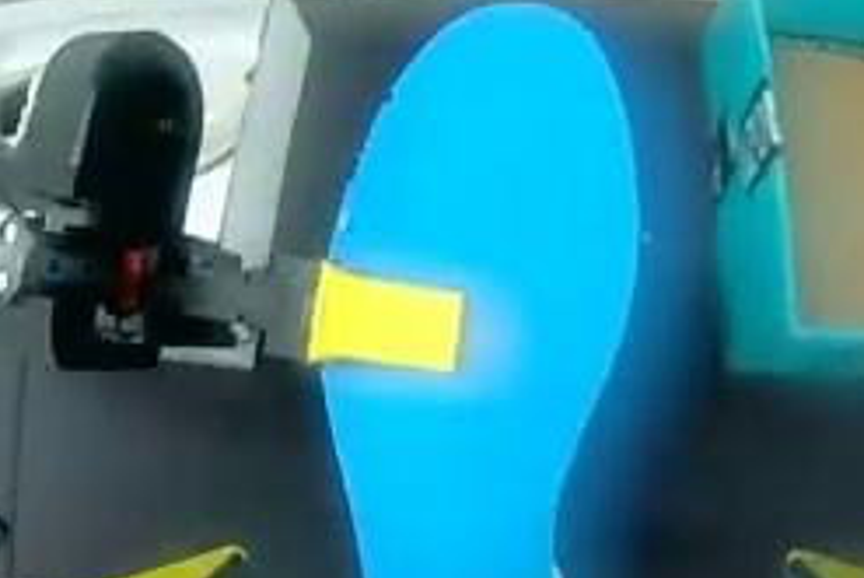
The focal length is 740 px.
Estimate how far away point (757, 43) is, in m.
0.435
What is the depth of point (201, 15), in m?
0.515
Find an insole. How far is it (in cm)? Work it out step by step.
Location: (491, 190)
Opposite edges: (328, 396), (589, 418)
Span in pixels = √((589 - 328)² + (418 - 396)²) = 262 px
True span ≈ 7.5 cm
Depth = focal length × true span / span in pixels = 740 × 7.5 / 262 = 21.2 cm
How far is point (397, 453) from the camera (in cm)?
20.5
